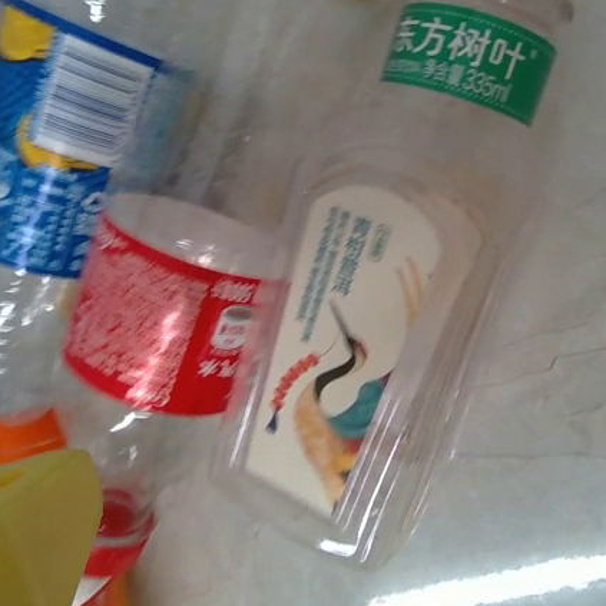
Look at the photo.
If pixels are streamed from the bottom row upward, does the red-labelled bottle at x=165, y=327 arrive after the blue-labelled bottle at x=50, y=162?
[a] yes
[b] no
Answer: [b]
If a sheet slid horizontally across the camera's lens and covered the red-labelled bottle at x=165, y=327 before the blue-labelled bottle at x=50, y=162, which side did it come in from, left or right?
[a] right
[b] left
Answer: [a]
In an upside-down mirrored copy of this picture, flipped only top to bottom, which half holds the red-labelled bottle at x=165, y=327: left or right?
[a] right
[b] left
Answer: [b]
Hit the blue-labelled bottle at x=50, y=162 sideways toward the farthest side edge of the frame. Which way is that, right or left?
[a] left
[b] right
Answer: [b]
